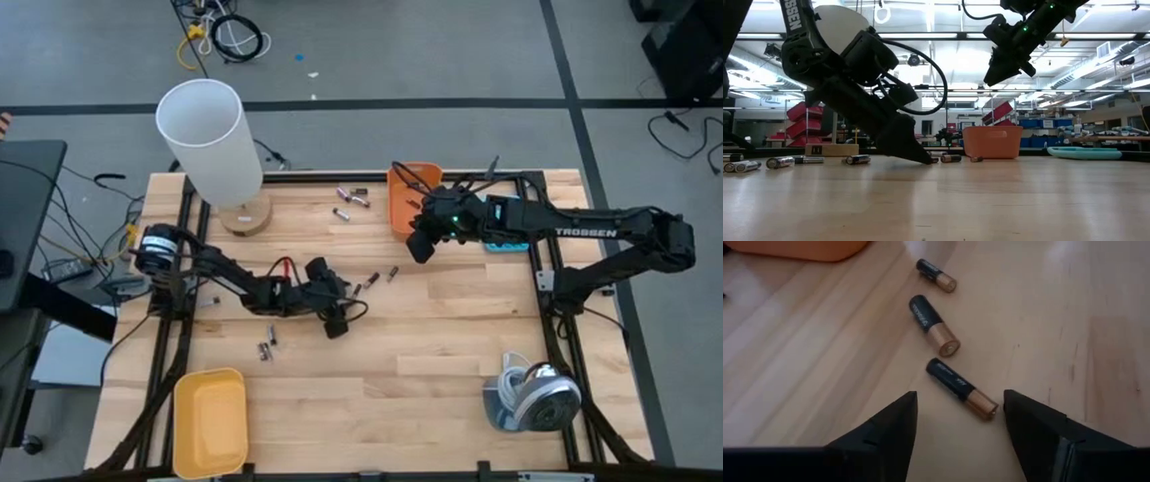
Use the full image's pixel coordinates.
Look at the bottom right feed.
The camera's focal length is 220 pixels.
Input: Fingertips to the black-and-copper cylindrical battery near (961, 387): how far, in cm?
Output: 0.7 cm
